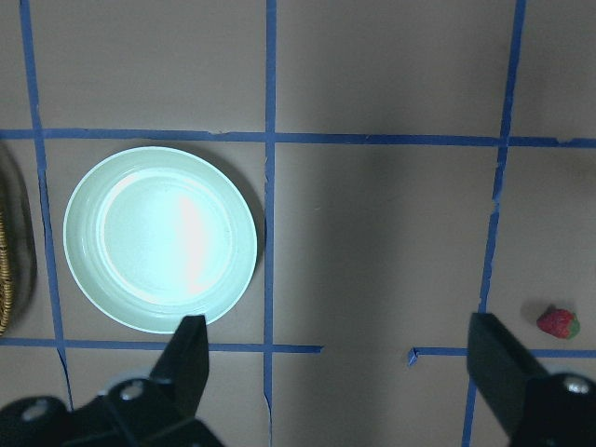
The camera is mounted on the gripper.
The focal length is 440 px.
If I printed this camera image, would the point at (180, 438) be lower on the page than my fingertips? yes
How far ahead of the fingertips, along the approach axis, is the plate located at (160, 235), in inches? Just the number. 12
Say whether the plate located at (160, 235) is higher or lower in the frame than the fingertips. higher
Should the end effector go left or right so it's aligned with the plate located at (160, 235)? left
